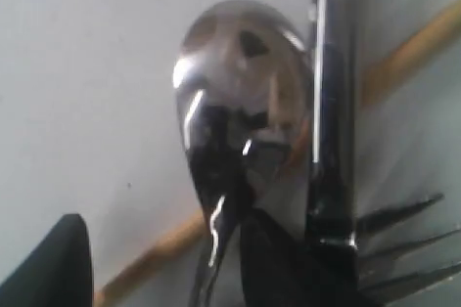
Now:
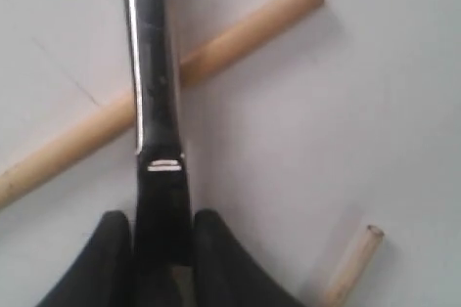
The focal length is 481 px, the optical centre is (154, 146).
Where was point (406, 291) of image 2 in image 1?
out of view
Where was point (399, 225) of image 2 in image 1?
out of view
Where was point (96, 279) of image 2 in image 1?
on the gripper
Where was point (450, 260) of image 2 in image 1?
out of view
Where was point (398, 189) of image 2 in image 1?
out of view
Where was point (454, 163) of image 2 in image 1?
out of view
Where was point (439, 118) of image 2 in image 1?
out of view
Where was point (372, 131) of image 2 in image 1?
out of view
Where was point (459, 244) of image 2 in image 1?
out of view
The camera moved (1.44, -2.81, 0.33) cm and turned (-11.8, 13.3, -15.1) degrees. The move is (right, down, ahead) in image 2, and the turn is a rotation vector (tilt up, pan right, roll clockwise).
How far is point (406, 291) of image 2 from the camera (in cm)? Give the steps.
Same point in image 1: out of view, so can't triangulate
Depth: about 13.6 cm
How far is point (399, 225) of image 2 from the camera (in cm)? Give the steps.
Same point in image 1: out of view, so can't triangulate
Depth: about 13.0 cm
